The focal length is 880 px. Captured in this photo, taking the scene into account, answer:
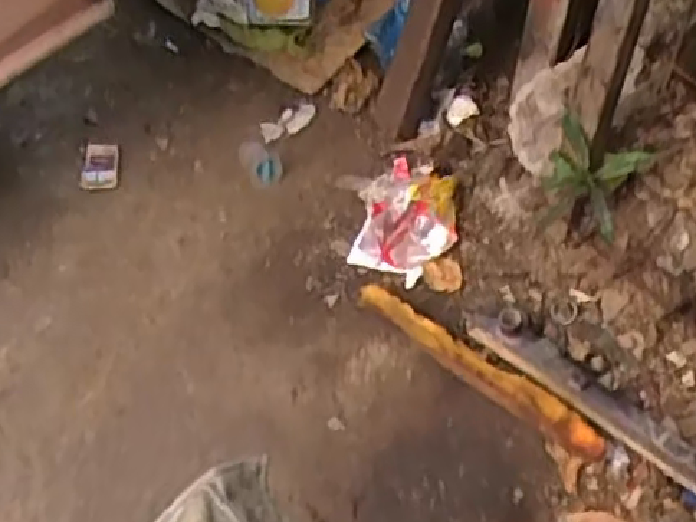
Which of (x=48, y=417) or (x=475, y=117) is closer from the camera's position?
(x=48, y=417)

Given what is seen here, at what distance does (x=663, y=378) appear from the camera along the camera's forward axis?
1.211 m

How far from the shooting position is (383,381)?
4.240 ft

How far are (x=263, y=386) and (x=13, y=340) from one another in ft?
1.234

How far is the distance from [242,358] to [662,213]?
649 millimetres

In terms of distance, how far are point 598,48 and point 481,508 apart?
625 mm

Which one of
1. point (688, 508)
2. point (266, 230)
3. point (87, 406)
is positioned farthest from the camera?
point (266, 230)

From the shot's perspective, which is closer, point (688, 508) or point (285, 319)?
point (688, 508)

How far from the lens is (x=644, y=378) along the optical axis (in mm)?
1219

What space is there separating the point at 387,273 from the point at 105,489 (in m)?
0.515

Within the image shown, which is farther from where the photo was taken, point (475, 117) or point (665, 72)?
point (475, 117)

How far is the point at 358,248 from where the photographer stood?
1393mm

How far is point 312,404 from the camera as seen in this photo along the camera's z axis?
127.7 centimetres

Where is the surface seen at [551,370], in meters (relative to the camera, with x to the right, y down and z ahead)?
(0.280, 0.150, 1.200)

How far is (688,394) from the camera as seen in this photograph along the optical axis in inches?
47.07

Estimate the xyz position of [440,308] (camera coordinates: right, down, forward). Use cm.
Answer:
(14.3, 7.2, 134.4)

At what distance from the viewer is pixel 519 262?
135.4 cm

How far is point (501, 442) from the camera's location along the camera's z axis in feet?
4.046

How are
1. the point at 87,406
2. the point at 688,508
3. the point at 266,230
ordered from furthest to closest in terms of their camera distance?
the point at 266,230, the point at 87,406, the point at 688,508

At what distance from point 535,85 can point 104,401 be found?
0.806 meters

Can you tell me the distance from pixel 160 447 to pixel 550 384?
1.842 feet

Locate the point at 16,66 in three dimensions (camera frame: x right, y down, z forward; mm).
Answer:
(-441, -260, 1194)

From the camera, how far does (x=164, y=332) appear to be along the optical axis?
1.351m
